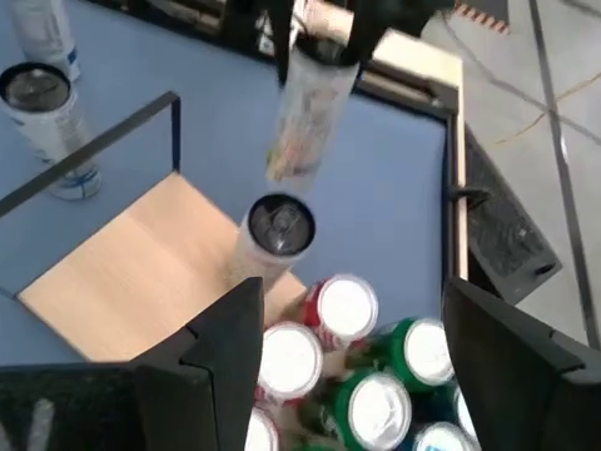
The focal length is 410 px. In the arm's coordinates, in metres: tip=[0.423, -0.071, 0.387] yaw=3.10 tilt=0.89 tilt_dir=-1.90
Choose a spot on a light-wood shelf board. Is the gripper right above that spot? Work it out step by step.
Light-wood shelf board: pixel (127, 269)
Spot straight below the gripper: (211, 401)
Gap right in the image ≈ -0.102 m
Gap up in the image ≈ 0.116 m
Image right, in the arm's axes = (cos(yaw), sin(yaw)) = (cos(3.10), sin(3.10)) = (-0.999, 0.042)
Image up, in the arm's axes = (-sin(yaw), cos(yaw)) = (-0.042, -0.999)
Move = gap right * image right + gap up * image up = -0.102 * (-0.999, 0.042) + 0.116 * (-0.042, -0.999) = (0.097, -0.120) m
New position = tip + move = (0.423, -0.071) + (0.097, -0.120) = (0.520, -0.191) m
Distance to move = sqrt(0.097^2 + (-0.120)^2) = 0.154 m
Lined up (within 0.02 m)? 0.154 >= 0.02, so no
